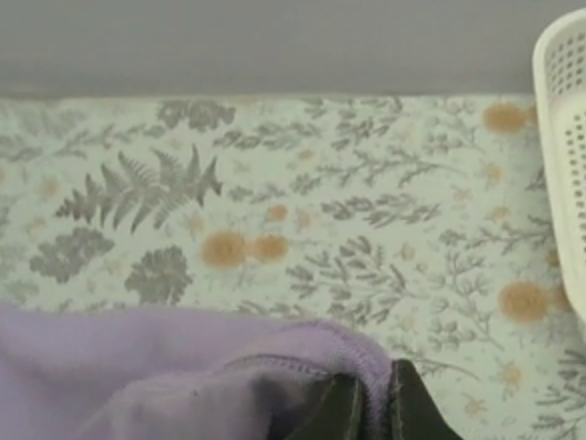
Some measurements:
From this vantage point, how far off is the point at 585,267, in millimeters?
Somewhere near 625mm.
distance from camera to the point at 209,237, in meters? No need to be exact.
0.71m from the camera.
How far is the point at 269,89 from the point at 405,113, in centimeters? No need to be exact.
It's about 15cm.
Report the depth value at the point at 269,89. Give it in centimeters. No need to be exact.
About 82cm.
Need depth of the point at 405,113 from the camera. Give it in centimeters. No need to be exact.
Approximately 77cm.
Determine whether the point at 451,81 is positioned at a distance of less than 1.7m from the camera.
Yep.
